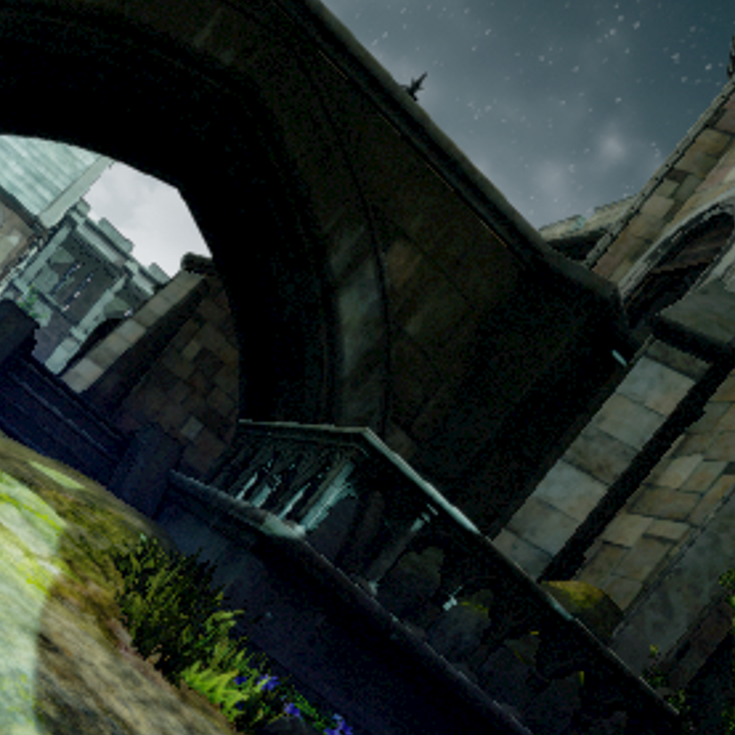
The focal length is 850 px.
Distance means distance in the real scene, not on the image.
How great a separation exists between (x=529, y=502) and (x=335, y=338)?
3187mm

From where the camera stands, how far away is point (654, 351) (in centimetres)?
1169

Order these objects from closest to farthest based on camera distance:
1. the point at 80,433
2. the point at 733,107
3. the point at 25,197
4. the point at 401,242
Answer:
1. the point at 80,433
2. the point at 401,242
3. the point at 733,107
4. the point at 25,197

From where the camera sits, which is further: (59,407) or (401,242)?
(401,242)

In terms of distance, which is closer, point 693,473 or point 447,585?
point 447,585

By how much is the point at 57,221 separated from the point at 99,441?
120 feet

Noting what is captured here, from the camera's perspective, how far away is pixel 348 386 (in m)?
10.4

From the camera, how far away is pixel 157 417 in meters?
17.3

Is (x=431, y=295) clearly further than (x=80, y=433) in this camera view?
Yes

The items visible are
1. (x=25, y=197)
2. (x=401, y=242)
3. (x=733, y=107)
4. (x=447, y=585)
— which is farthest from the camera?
(x=25, y=197)

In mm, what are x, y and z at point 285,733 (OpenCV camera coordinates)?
(-410, 1905, 4169)

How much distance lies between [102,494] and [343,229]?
432cm

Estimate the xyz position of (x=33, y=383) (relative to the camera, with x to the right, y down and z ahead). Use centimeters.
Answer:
(-388, 16, 952)

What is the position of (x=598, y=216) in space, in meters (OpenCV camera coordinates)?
(6.88, -4.34, 30.20)

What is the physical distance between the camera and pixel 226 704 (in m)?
4.17

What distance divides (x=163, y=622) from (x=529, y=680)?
3789mm

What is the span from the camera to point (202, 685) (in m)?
4.18

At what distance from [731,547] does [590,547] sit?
2.52 metres

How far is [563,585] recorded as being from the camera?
968 centimetres

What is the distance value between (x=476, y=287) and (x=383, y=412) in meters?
1.91

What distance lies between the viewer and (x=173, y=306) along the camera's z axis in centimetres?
1715

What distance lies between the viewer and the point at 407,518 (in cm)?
651

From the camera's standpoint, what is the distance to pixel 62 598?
3.99m
